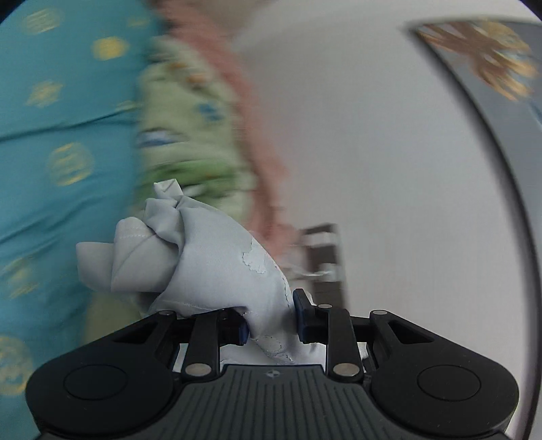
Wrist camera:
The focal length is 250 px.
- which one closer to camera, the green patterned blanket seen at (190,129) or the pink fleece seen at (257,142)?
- the green patterned blanket
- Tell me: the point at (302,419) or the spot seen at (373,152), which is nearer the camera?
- the point at (302,419)
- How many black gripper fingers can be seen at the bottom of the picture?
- Two
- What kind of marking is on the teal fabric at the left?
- It has pale yellowish round spots on it.
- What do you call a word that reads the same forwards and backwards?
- A palindrome
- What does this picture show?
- A black gripper is holding a crumpled white cloth, with blurry teal, green and pink fabrics and pale surfaces behind it.
